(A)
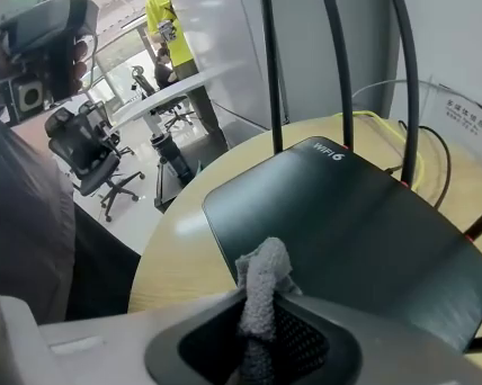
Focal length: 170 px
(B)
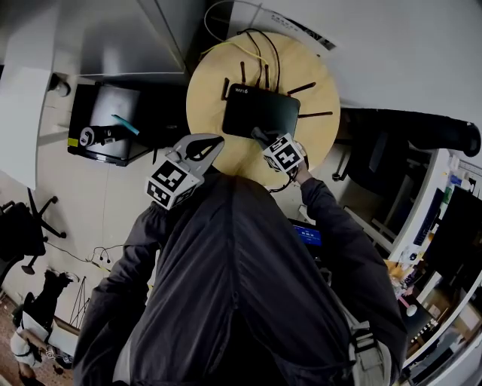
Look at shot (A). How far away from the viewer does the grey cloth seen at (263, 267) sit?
10.0 centimetres
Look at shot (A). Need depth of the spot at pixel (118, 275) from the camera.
19.9 centimetres
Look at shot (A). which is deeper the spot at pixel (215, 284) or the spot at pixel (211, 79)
The spot at pixel (211, 79)
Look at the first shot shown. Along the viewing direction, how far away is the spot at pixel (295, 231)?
12.7 centimetres
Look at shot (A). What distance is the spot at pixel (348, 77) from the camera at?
14.0 centimetres
